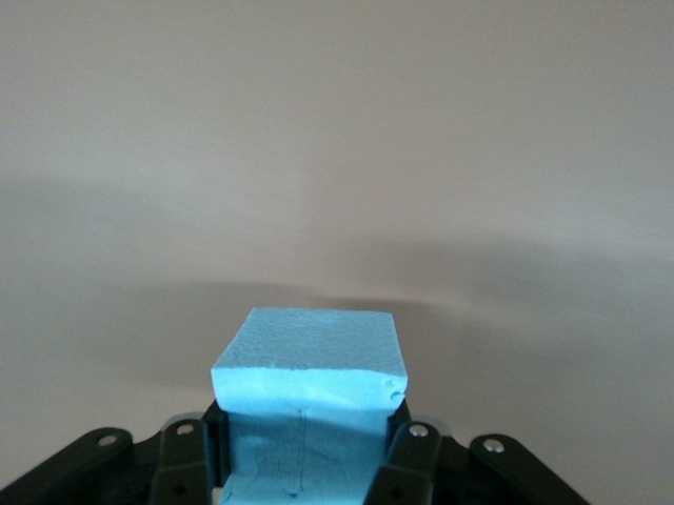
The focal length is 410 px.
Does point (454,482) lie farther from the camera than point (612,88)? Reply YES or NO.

NO

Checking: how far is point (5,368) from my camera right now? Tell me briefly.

The estimated depth of point (5,368) from the camera is 0.248 m.

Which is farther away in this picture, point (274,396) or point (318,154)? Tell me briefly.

For point (274,396) versus point (318,154), the deeper object is point (318,154).

